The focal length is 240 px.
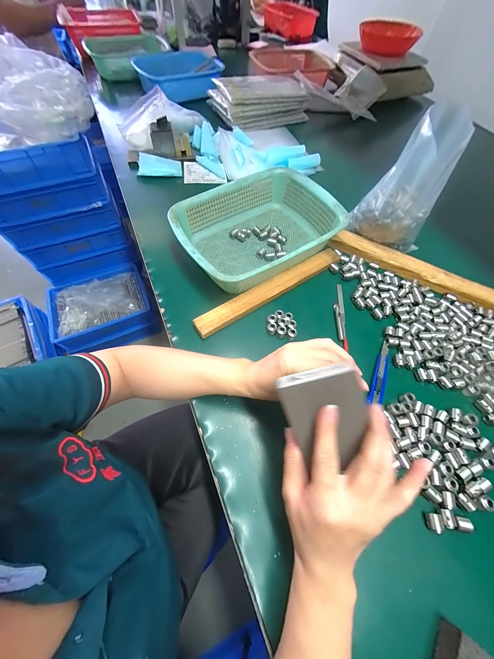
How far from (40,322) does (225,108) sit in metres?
1.11

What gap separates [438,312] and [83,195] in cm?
112.1

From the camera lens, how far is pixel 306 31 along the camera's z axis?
1.14 m

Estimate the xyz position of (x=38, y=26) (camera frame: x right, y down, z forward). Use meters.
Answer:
(-0.980, -1.427, 1.108)

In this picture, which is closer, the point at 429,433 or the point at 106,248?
the point at 429,433

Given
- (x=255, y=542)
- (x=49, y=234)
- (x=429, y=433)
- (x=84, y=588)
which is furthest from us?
(x=49, y=234)

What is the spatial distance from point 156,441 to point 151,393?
0.11 metres

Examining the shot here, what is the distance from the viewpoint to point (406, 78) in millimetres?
790

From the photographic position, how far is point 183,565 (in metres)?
0.36

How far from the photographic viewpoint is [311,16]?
1116mm

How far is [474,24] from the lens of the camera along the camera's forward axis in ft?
3.90

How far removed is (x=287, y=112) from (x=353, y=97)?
240 mm

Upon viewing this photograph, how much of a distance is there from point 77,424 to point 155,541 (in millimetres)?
147

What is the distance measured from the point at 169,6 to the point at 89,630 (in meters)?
2.27

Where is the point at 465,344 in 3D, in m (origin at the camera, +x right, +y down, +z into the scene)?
(0.368, 0.025, 0.397)

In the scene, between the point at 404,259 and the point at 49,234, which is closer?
the point at 404,259

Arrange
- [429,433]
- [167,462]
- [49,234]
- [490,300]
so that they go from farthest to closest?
1. [49,234]
2. [490,300]
3. [167,462]
4. [429,433]

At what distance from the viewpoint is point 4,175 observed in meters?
0.72

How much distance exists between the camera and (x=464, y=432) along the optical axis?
0.33 m

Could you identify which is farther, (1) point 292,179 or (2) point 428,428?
(1) point 292,179

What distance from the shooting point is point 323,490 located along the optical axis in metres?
0.19

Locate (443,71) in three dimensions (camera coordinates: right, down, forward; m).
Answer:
(1.133, -1.488, 1.360)

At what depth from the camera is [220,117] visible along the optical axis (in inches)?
30.41
